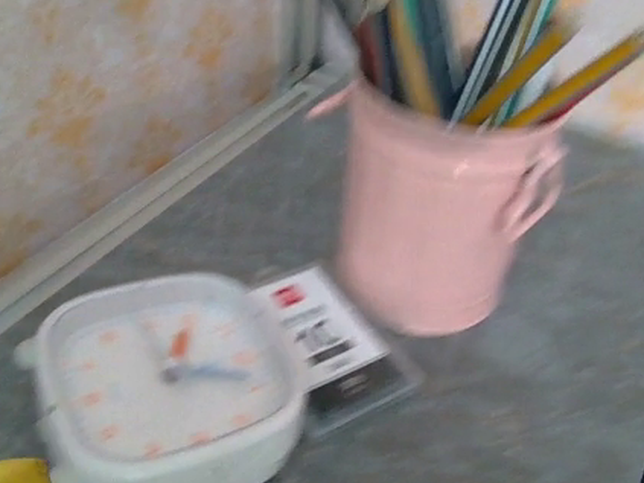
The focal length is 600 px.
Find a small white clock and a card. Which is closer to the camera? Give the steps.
Small white clock: pixel (168, 395), depth: about 22.2 cm
Card: pixel (331, 345), depth: about 27.6 cm
Compare the depths: 22.2 < 27.6
Closer to the camera: small white clock
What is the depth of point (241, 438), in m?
0.207
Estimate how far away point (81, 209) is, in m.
0.407
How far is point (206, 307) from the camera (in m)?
0.259
